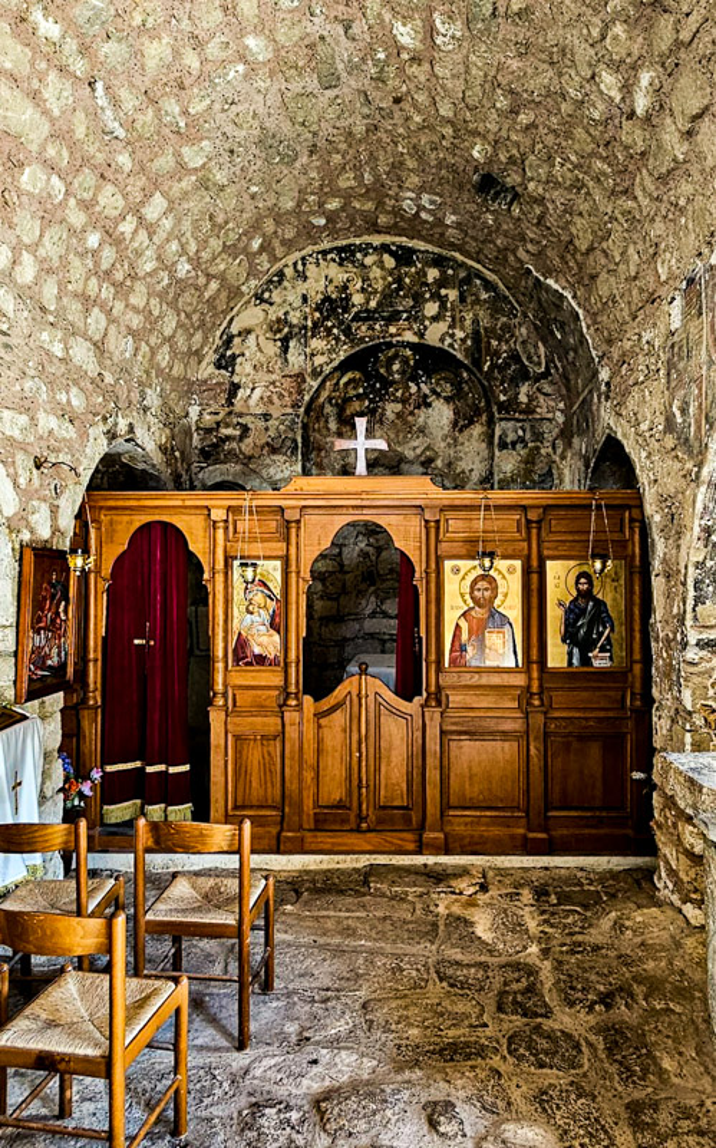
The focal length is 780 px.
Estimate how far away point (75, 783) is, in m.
4.551
